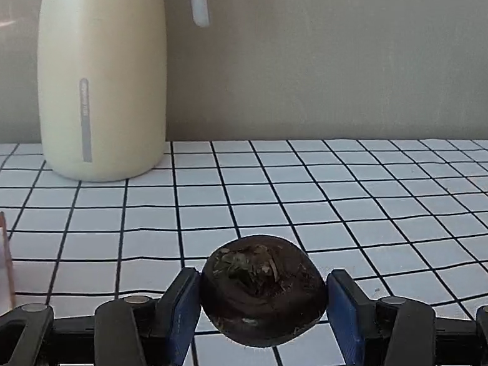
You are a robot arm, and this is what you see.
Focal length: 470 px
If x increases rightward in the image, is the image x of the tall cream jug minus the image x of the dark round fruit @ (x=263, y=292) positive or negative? negative
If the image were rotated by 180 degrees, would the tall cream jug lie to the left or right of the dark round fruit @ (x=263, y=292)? right
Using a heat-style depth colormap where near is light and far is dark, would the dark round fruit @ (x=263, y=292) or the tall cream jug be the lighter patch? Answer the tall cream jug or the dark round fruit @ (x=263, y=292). the dark round fruit
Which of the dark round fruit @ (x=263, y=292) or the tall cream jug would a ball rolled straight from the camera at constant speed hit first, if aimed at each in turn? the dark round fruit
